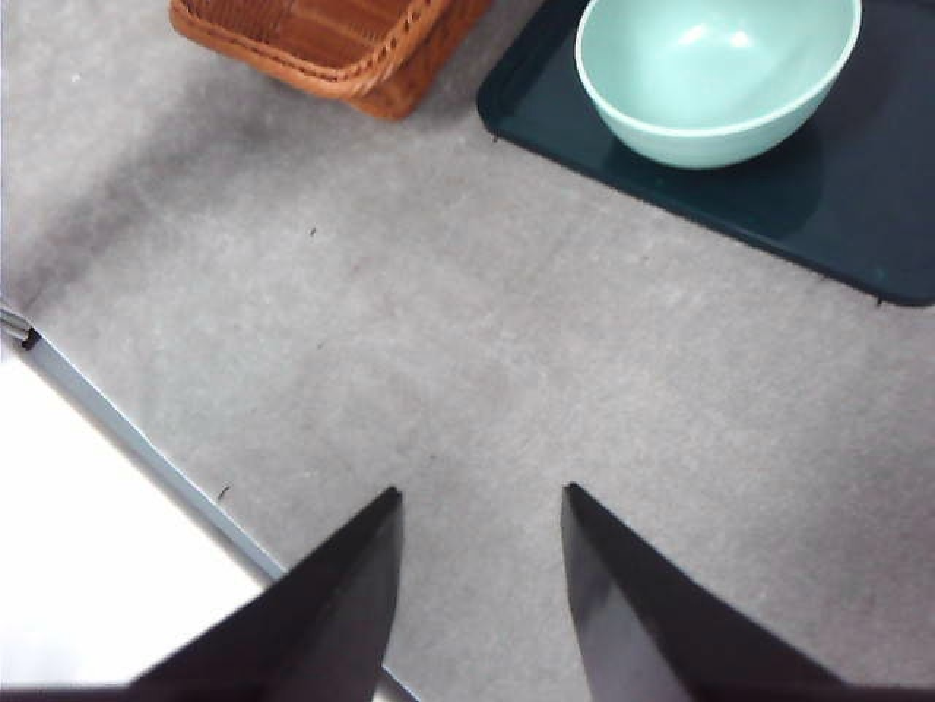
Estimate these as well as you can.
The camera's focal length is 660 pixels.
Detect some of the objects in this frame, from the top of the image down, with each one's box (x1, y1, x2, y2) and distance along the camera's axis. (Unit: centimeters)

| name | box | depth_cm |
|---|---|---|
| mint green bowl | [576, 0, 862, 168] | 35.3 |
| brown wicker basket | [171, 0, 491, 120] | 34.5 |
| dark tray | [478, 0, 935, 306] | 30.5 |

